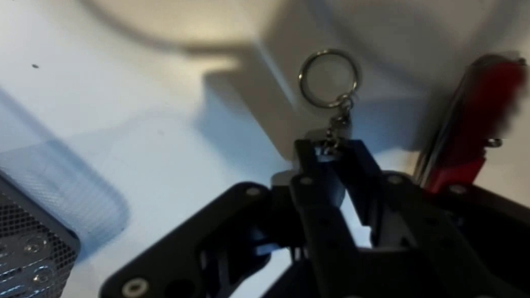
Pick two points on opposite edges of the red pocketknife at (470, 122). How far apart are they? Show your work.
True span ≈ 2.8 cm
Edges: (446, 110), (501, 139)
Span in the image = √((501 − 446)² + (139 − 110)²) = 62 px
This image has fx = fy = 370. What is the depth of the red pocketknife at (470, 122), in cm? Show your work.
Distance from the camera = focal length × true span / span in the image = 370 × 2.8 / 62 = 16.7 cm
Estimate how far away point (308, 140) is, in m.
0.165
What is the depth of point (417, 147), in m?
0.177
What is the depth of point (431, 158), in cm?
17.4
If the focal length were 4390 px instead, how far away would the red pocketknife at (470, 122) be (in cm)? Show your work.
Distance from the camera = focal length × true span / span in the image = 4390 × 2.8 / 62 = 198.3 cm
